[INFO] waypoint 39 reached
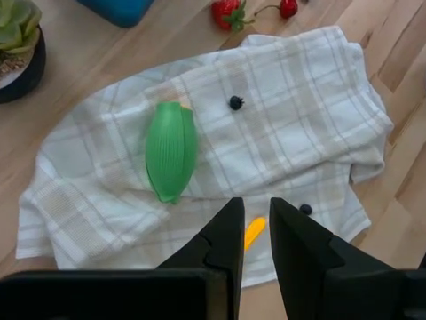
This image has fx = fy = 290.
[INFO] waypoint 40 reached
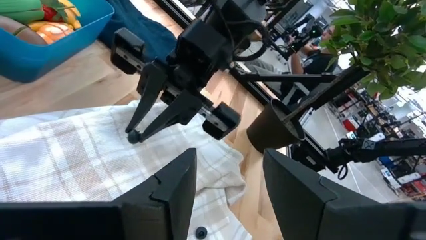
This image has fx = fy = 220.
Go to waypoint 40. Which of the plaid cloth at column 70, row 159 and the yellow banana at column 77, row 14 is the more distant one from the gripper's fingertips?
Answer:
the yellow banana
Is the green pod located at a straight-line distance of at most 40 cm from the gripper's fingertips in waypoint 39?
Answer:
yep
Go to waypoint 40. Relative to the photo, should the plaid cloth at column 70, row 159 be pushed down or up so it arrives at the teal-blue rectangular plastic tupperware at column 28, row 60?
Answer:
up
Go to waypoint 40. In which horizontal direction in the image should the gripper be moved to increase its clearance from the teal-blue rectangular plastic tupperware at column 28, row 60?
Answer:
right
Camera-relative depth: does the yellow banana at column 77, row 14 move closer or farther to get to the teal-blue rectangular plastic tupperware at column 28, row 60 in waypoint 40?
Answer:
closer
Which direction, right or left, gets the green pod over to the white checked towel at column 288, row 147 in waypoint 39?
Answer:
right
